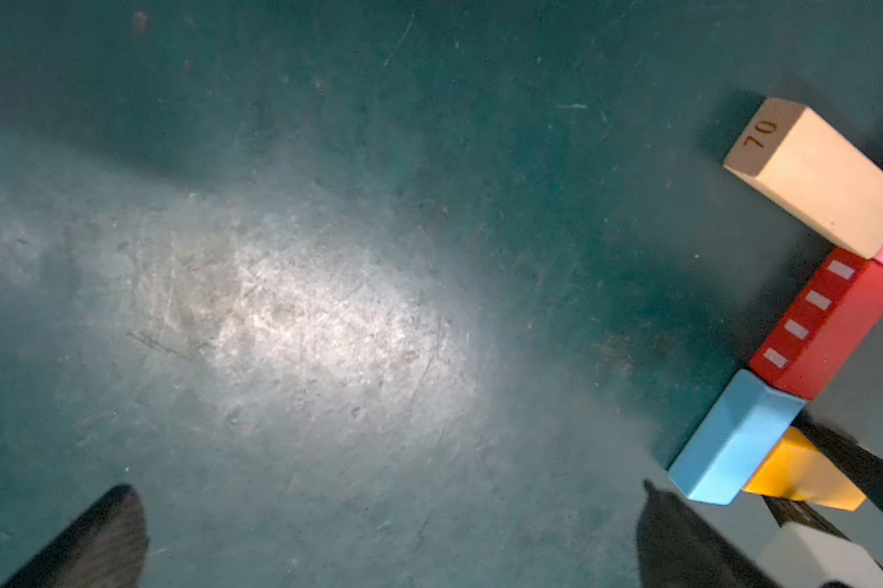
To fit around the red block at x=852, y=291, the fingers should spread 28 mm.
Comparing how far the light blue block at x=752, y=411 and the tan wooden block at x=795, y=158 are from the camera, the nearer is the tan wooden block.
